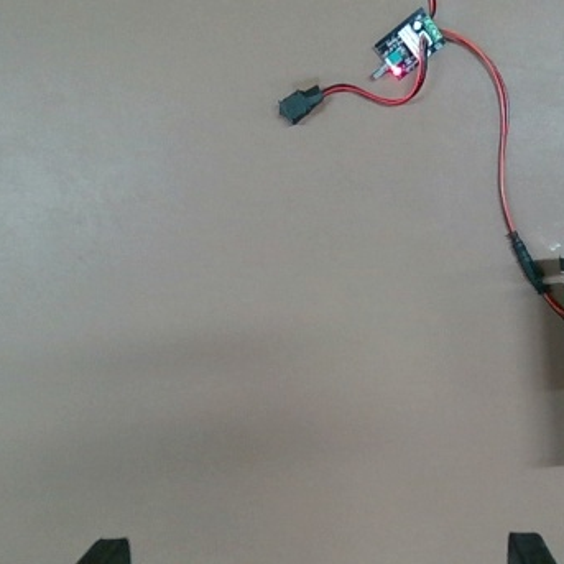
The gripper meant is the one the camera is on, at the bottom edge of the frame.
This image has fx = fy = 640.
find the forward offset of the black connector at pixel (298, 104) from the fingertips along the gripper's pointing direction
38.7 centimeters.

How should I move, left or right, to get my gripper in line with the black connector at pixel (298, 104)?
Left.

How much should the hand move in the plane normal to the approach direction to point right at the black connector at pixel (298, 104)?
Left: 4.5 centimeters and up: 20.1 centimeters.

